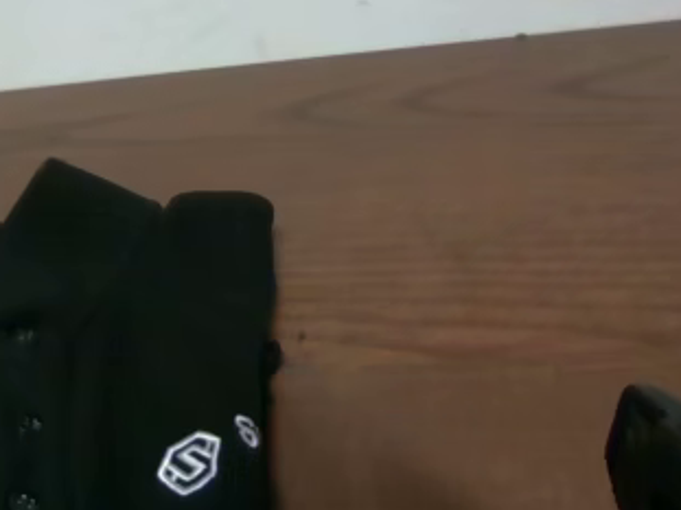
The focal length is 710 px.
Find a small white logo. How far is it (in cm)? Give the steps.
Location: (189, 460)
Opposite edges: (177, 490), (205, 433)
Size in the image = sqrt((205 - 177)**2 + (490 - 433)**2) = 64 px
Real size ~ 2.1 cm
Distance = focal length * real size / size in the image = 710 * 2.1 / 64 = 23.3 cm
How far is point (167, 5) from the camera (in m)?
0.604
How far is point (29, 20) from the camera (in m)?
0.619
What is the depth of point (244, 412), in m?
0.258
